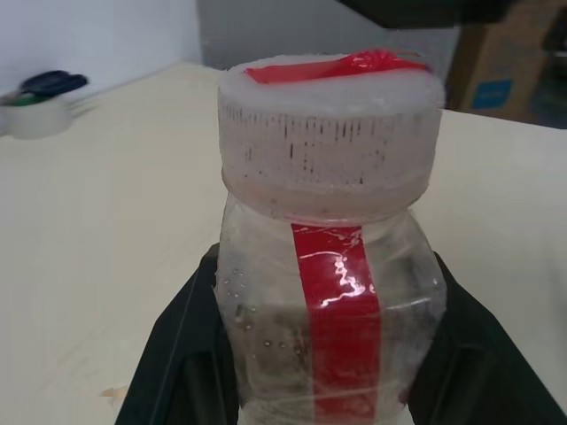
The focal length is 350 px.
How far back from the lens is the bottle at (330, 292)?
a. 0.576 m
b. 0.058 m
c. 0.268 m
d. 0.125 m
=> b
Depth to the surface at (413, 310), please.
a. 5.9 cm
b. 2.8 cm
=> a
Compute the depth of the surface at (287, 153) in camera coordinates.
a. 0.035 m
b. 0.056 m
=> b
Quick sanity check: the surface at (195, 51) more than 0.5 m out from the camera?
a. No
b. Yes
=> b
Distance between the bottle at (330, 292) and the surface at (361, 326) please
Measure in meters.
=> 0.008 m.
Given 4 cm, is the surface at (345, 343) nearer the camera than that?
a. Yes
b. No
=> b
